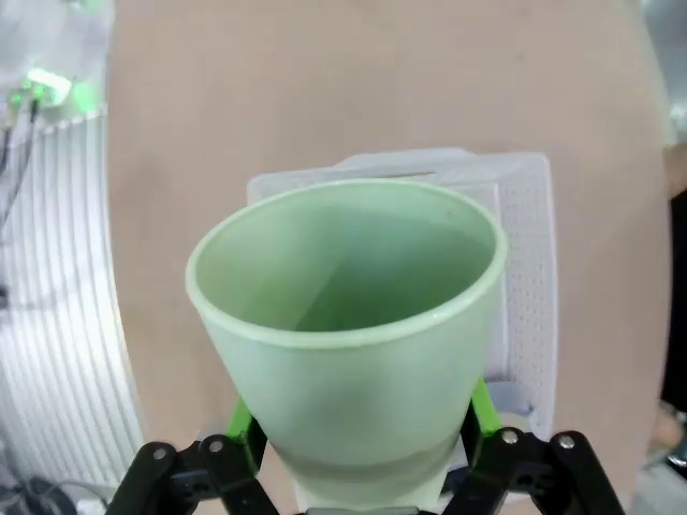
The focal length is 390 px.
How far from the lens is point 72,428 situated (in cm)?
49.6

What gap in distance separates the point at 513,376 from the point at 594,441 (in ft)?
0.536

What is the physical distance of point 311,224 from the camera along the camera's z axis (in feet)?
0.467

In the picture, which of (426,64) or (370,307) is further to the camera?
(426,64)

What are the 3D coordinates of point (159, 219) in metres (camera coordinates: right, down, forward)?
(-0.174, -0.043, 0.328)

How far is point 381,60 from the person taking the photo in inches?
12.34

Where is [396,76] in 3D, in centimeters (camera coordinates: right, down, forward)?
(4.2, -16.7, 31.4)

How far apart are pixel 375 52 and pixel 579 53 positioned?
21.7cm

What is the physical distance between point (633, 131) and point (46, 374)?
87.9cm

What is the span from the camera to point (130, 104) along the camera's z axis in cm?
31.7

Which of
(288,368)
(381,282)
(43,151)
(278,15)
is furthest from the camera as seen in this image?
(43,151)

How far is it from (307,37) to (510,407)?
38.0cm

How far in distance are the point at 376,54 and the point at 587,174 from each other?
23.1cm

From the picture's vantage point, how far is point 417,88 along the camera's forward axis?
0.315 meters

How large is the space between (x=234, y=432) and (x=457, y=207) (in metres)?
0.103

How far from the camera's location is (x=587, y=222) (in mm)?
326

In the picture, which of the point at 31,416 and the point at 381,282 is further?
the point at 31,416

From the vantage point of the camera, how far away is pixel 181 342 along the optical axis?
33.8 centimetres

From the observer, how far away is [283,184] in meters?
0.263

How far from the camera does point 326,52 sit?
12.33 inches

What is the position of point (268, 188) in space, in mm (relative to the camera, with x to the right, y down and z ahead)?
(-55, -54, 261)

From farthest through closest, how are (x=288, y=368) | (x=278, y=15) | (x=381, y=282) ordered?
(x=278, y=15) → (x=381, y=282) → (x=288, y=368)
